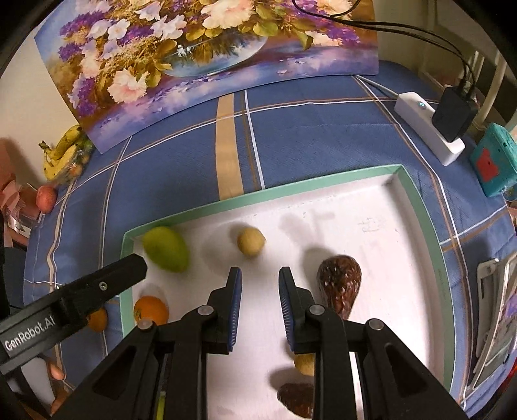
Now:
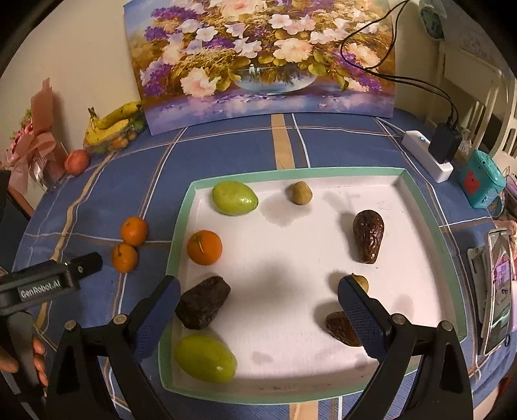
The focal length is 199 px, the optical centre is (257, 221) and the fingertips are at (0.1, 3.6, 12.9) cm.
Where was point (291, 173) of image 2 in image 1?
[237, 202]
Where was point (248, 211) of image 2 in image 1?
[184, 269]
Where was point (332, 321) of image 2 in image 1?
[286, 395]
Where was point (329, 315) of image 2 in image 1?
[284, 386]
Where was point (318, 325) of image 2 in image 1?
[274, 390]
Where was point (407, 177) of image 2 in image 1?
[404, 176]
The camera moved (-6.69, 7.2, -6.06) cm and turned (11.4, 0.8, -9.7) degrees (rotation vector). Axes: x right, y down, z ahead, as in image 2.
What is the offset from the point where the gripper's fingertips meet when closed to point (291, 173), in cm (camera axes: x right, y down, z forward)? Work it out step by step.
In image 1: (237, 202)
Lens distortion: small
Without the rotation = (237, 202) rotated by (-11.4, -0.8, 9.7) degrees = (234, 238)
Disparity in y = 238 − 173 = 65 px
Pixels from centre = 238 − 221 = 17 px
Depth = (focal length × move down − pixels from centre × move ahead) ÷ disparity = (199 × 7.2 − 17 × (-6.06)) ÷ 65 = (1432.8 − (-103.02)) ÷ 65 = 1535.82 ÷ 65 = 23.6 cm
Right of the camera ≈ 4.2 cm
Down from the camera ≈ -5.9 cm
Offset = (right, down, depth) − fingertips = (4.2, -5.9, 23.6) − (0.1, 3.6, 12.9) = (4.1, -9.5, 10.7) cm
Would closing now pinch that exact spot? no
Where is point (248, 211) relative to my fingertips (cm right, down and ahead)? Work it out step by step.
In image 1: (184, 269)
Lens distortion: small
Without the rotation = (184, 269) rotated by (-11.4, -0.8, 9.7) degrees = (165, 299)
Disparity in y = 299 − 211 = 88 px
Pixels from centre = 299 − 221 = 78 px
Depth = (focal length × move down − pixels from centre × move ahead) ÷ disparity = (199 × 7.2 − 78 × (-6.06)) ÷ 88 = (1432.8 − (-472.68)) ÷ 88 = 1905.48 ÷ 88 = 21.7 cm
Right of the camera = (x − centre x) × depth ÷ focal length = (248 − 257) × 21.7 ÷ 199 = -1.0 cm
Down from the camera = (y − centre y) × depth ÷ focal length = (211 − 221) × 21.7 ÷ 199 = -1.1 cm
Offset = (right, down, depth) − fingertips = (-1.0, -1.1, 21.7) − (0.1, 3.6, 12.9) = (-1.1, -4.7, 8.8) cm
Would closing now pinch that exact spot? no
